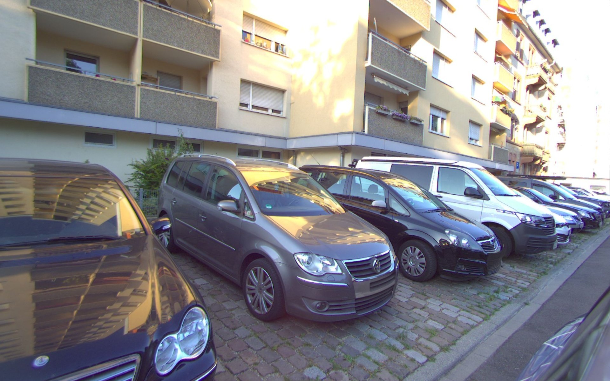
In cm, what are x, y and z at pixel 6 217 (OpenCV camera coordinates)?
(-319, 32, 342)

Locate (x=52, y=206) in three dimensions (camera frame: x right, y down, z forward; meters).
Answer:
(-2.90, 0.22, 3.69)

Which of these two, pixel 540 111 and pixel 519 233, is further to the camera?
pixel 540 111

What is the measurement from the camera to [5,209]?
3449 mm

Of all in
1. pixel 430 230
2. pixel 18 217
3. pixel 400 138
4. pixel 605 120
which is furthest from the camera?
pixel 605 120

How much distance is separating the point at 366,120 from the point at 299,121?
355cm

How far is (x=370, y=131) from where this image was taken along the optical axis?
12.4 metres

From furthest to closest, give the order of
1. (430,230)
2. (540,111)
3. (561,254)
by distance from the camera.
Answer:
1. (540,111)
2. (561,254)
3. (430,230)

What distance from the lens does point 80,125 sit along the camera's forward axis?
1019cm

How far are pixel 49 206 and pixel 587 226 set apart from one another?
1449cm

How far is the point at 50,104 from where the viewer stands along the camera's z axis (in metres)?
9.39

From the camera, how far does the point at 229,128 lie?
1328cm

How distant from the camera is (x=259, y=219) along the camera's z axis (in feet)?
11.3

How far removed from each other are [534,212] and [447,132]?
12.9 meters

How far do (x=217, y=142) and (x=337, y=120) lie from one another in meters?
5.04

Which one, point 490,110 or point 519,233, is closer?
point 519,233

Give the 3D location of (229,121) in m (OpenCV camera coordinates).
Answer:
(-3.00, -2.64, 13.27)

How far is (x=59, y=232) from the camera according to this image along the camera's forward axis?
7.57 feet

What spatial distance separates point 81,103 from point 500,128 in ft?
86.3

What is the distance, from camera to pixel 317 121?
13.8m

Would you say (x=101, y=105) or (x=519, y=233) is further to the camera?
(x=101, y=105)

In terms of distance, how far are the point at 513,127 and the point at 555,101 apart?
1037 centimetres

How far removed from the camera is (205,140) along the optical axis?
12.8 m
